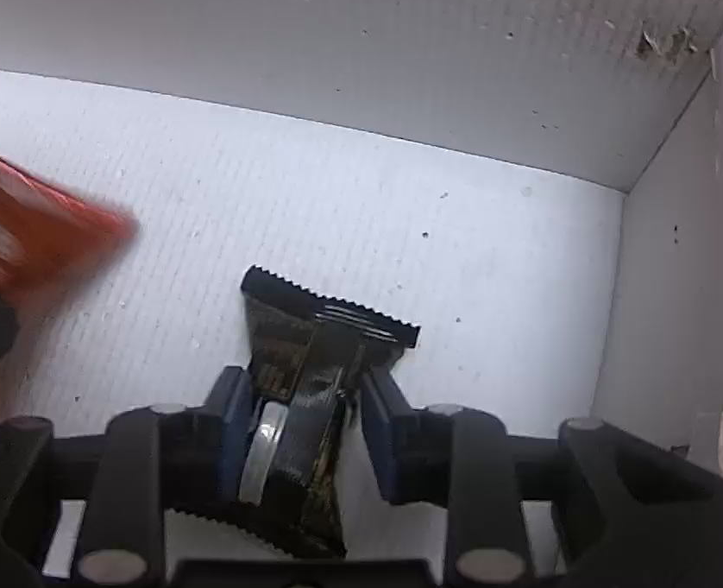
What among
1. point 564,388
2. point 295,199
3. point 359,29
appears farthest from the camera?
point 295,199

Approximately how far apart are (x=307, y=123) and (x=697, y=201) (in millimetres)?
141

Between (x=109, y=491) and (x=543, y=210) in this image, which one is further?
(x=543, y=210)

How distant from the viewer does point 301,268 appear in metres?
0.214

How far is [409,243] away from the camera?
0.708 ft

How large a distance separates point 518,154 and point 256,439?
133mm

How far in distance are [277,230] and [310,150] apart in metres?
0.033

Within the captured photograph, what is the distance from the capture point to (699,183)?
14.4 cm

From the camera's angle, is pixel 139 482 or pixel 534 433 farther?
pixel 534 433

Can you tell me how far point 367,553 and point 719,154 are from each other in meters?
0.147

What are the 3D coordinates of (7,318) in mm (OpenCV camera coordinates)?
(-100, 9, 163)

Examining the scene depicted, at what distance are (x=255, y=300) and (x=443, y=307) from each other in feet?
0.198

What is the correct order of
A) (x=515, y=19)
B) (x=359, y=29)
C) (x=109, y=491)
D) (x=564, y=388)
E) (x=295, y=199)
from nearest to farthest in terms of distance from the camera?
(x=109, y=491), (x=515, y=19), (x=359, y=29), (x=564, y=388), (x=295, y=199)

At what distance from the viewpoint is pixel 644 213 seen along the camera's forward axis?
7.53 inches

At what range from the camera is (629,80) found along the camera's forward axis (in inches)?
6.52

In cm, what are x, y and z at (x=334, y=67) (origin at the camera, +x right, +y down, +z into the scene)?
(-0.8, -7.3, 19.9)

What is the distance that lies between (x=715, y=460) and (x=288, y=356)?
108mm

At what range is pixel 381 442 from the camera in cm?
11.5

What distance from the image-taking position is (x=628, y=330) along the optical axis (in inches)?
7.13

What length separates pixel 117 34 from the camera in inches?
8.08

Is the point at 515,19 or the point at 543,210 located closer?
the point at 515,19

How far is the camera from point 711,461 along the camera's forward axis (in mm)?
105

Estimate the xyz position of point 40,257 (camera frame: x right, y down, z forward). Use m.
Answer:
(-0.100, -0.010, 0.184)
